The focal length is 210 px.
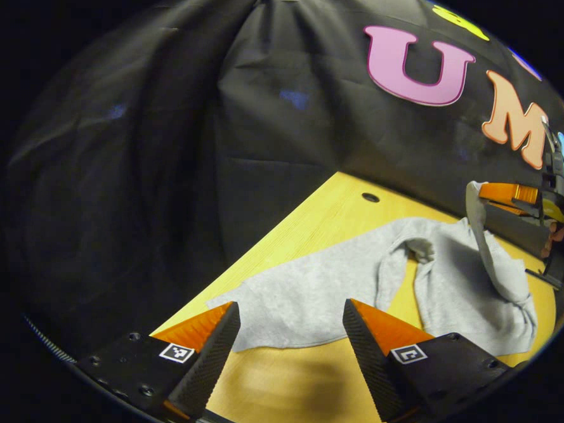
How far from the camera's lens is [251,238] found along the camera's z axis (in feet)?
2.550

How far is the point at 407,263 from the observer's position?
28.7cm

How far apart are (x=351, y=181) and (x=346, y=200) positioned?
14.4cm

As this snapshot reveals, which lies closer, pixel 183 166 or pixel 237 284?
pixel 237 284

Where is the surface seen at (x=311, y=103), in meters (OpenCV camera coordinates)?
(0.082, -0.373, 0.529)

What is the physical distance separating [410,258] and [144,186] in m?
0.547

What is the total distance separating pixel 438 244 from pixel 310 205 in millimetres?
310

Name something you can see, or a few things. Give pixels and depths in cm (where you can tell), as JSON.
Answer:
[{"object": "yellow wooden table", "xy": [294, 381]}, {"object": "grey sweatshirt", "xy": [307, 299], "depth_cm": 21.7}]

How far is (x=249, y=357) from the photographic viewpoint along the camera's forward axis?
0.486 feet

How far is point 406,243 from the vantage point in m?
0.317

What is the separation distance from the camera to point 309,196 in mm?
458

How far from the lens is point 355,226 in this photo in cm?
36.9

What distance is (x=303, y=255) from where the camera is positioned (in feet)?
0.937

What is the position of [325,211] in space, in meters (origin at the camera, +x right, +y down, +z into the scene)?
(0.089, 0.000, 0.407)

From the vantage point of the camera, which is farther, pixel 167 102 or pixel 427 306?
pixel 167 102

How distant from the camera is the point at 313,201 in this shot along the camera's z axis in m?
0.439

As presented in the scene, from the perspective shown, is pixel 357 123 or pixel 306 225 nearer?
pixel 306 225

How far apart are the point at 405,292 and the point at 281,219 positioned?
0.542 meters
